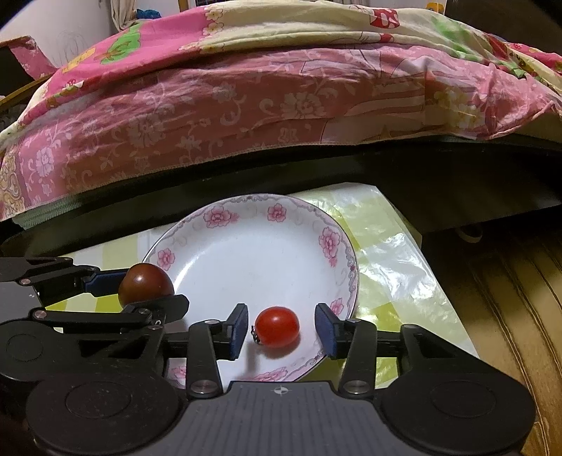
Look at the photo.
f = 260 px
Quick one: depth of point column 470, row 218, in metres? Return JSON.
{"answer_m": 0.354}
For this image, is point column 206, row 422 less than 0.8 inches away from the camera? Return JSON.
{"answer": false}
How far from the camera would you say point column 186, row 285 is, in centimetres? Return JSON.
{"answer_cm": 21.9}
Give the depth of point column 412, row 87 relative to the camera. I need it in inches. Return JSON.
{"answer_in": 8.6}
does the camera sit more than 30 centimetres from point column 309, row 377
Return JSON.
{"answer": false}
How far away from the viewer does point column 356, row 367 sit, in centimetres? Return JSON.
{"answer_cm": 6.5}
